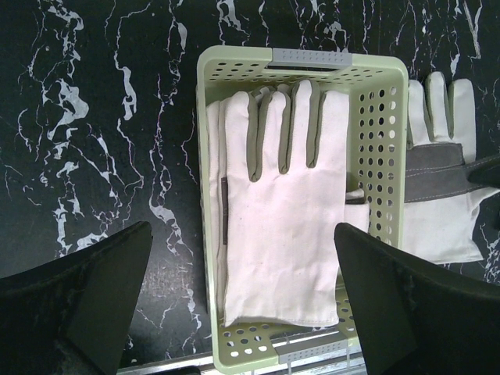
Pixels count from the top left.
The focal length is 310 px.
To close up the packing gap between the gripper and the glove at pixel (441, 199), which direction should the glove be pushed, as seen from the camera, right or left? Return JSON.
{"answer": "left"}
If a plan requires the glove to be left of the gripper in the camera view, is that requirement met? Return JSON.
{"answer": "no"}
